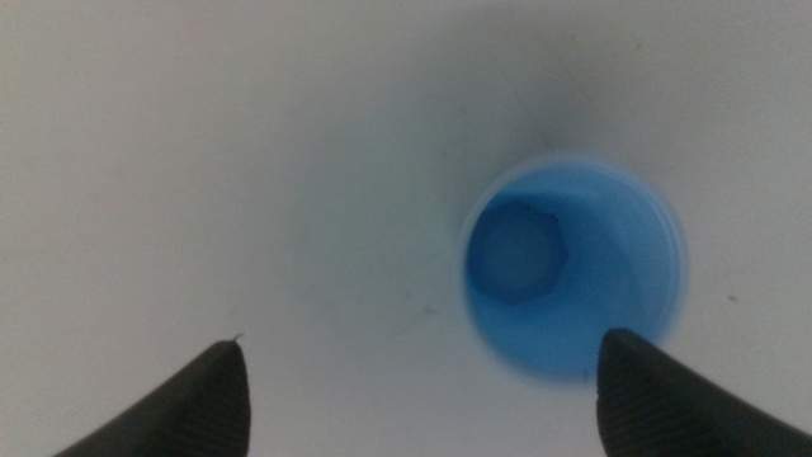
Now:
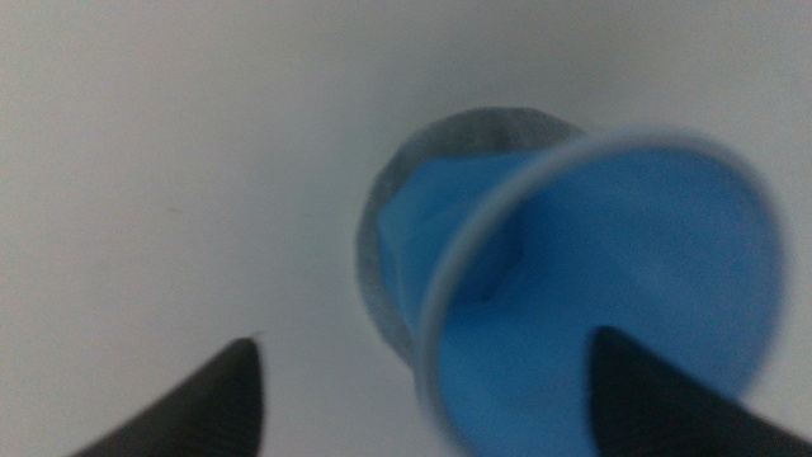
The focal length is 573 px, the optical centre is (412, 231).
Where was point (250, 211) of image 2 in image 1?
out of view
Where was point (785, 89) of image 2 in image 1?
out of view
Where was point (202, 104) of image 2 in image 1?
out of view
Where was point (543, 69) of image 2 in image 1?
out of view
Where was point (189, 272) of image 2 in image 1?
out of view
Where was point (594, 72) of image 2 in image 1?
out of view
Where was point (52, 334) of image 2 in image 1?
out of view
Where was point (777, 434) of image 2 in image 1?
on the gripper
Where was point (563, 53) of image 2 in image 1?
out of view
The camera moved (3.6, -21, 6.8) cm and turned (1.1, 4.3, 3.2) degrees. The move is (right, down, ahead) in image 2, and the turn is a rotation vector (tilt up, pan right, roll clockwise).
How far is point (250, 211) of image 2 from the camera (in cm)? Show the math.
In image 1: out of view, so can't triangulate
Estimated depth ≈ 17.6 cm
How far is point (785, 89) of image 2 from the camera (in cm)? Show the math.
In image 1: out of view, so can't triangulate
Estimated depth ≈ 19.2 cm
